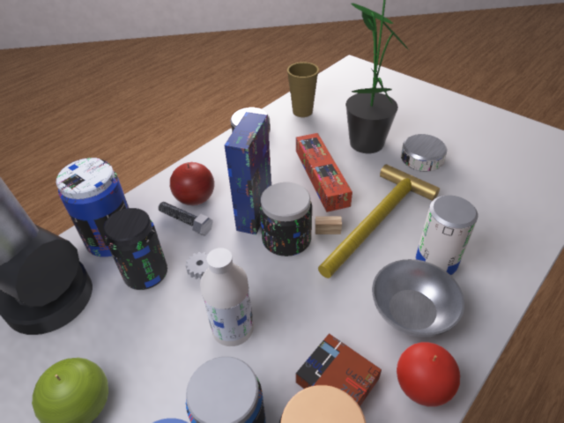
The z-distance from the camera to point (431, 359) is 0.540m.
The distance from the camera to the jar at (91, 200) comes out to 0.664m.
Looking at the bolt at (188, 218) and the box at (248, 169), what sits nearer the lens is the box.
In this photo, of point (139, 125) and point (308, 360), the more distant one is point (139, 125).
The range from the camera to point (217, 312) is 0.575m.
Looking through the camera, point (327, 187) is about 0.807m away.
